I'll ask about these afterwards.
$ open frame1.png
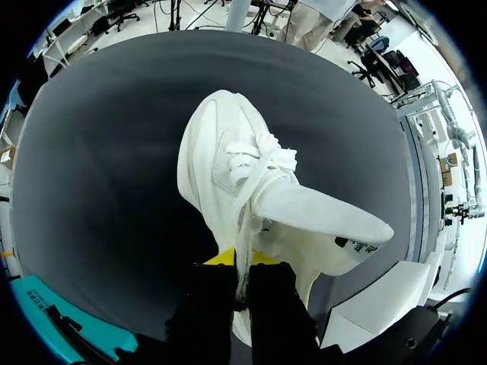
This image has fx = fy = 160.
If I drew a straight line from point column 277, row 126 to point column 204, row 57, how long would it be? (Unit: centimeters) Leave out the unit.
21.1
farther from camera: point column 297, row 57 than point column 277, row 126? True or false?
True
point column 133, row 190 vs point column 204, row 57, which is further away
point column 204, row 57
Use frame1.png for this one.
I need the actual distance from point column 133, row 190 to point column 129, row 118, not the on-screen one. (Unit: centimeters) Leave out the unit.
12.2
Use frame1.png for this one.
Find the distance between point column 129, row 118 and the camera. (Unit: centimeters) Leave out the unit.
19.8
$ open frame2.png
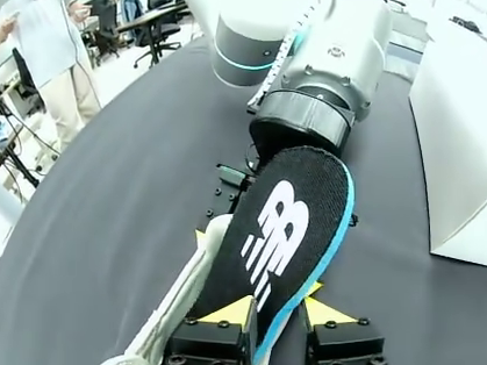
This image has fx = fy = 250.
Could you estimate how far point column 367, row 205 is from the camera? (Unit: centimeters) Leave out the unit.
26.7
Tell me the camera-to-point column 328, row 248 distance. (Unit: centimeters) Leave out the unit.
8.5
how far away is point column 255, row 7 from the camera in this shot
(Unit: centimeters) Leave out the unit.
22.4
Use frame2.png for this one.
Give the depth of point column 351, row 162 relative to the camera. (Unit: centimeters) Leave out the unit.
31.0
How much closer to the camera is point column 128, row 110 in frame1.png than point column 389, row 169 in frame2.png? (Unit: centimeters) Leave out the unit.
9.8
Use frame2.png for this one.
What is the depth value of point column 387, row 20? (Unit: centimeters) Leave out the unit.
21.5
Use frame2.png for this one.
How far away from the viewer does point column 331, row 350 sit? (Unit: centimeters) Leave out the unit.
6.3
